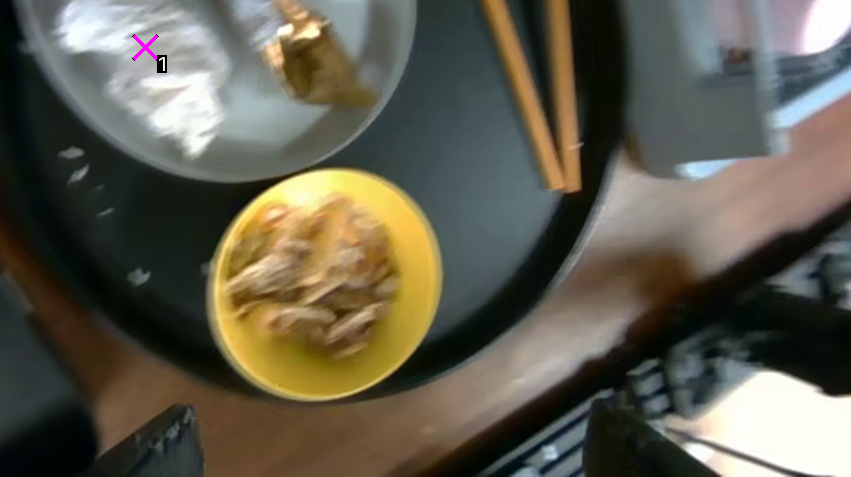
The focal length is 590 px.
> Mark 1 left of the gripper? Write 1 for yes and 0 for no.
1
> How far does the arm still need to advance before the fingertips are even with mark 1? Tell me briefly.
Around 0.198 m forward.
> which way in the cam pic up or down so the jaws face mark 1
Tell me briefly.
Go up to aim at mark 1.
